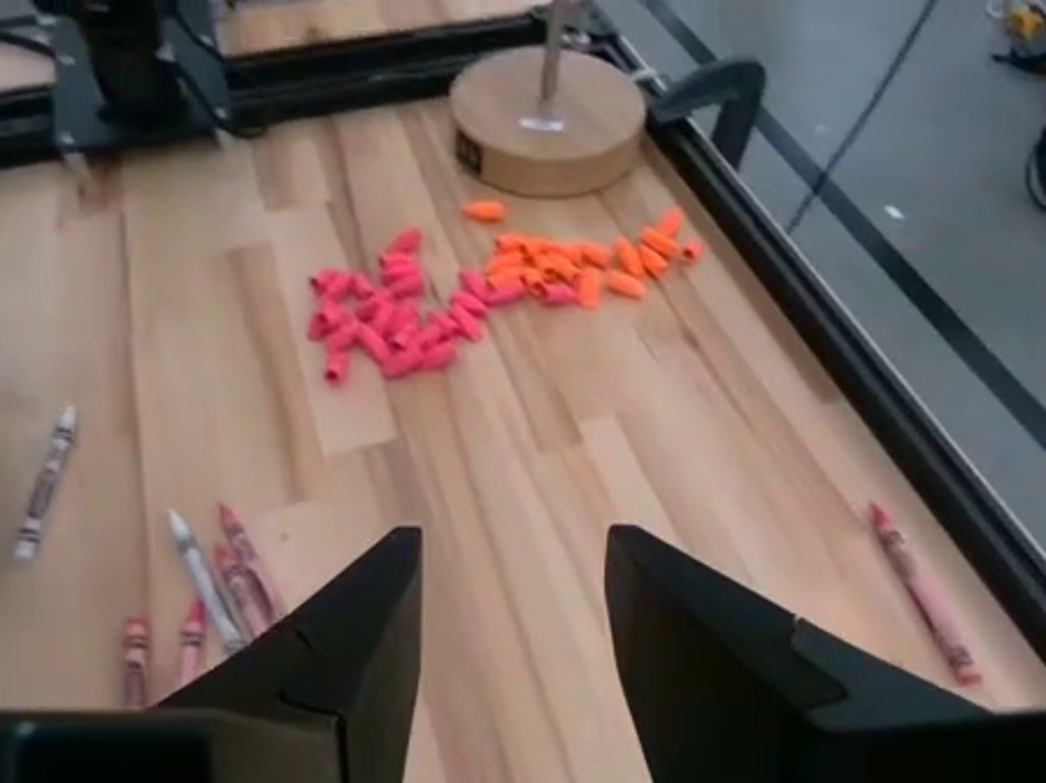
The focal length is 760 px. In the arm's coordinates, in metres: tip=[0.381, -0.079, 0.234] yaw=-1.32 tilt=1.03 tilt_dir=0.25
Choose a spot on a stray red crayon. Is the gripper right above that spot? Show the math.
Stray red crayon: at (923, 591)
Where the gripper would land: below the picture
Offset right in the picture ≈ 0.217 m
Offset up in the picture ≈ 0.106 m
Picture right, in the arm's axes = (cos(yaw), sin(yaw)) = (cos(-1.32), sin(-1.32)) = (0.248, -0.969)
Picture up, in the arm's axes = (-sin(yaw), cos(yaw)) = (0.969, 0.248)
Move = offset right × picture right + offset up × picture up = 0.217 × (0.248, -0.969) + 0.106 × (0.969, 0.248) = (0.157, -0.184) m
New position = tip + move = (0.381, -0.079) + (0.157, -0.184) = (0.538, -0.263) m
Distance to move = √(0.157² + (-0.184)²) = 0.242 m
Lined up (within 0.02 m)? 0.242 ≥ 0.02, so no
